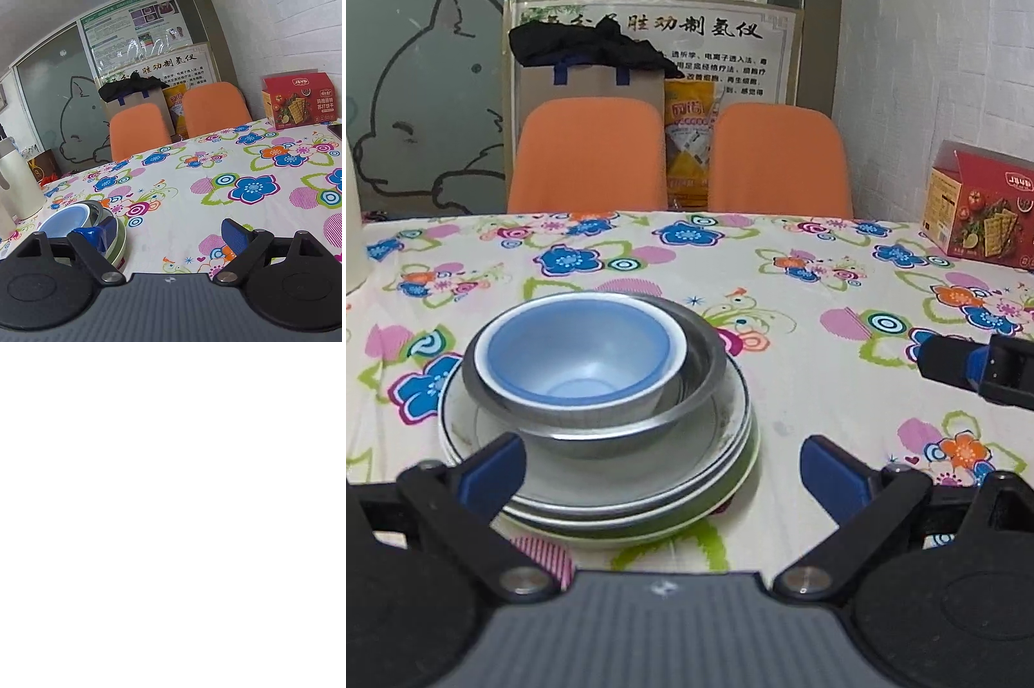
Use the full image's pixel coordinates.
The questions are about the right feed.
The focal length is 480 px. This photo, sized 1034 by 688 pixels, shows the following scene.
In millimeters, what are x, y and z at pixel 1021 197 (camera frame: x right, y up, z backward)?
(504, 214, -572)

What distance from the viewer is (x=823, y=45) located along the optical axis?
4.478ft

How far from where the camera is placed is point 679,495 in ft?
0.70

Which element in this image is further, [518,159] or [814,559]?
[518,159]

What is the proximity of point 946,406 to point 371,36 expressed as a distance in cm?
192.9

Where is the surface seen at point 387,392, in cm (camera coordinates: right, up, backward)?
(-22.4, -3.8, -30.5)

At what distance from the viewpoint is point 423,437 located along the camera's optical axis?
0.27 meters

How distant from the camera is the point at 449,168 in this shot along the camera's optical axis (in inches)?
58.58

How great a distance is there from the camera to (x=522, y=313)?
28.7 centimetres

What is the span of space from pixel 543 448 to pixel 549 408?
30 mm

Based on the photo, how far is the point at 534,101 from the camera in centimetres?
120.9

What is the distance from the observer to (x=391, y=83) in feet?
4.17

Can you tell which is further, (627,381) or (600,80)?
(600,80)

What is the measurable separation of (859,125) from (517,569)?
155.0 centimetres

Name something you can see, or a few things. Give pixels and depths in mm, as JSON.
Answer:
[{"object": "blue bowl", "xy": [580, 354], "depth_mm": 306}, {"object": "table", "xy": [815, 308], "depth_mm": 464}, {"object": "steel bowl", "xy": [693, 373], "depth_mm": 260}]

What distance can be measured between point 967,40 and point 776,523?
3.518 ft

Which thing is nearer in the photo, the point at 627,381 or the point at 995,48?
the point at 627,381

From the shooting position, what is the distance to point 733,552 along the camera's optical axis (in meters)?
0.23
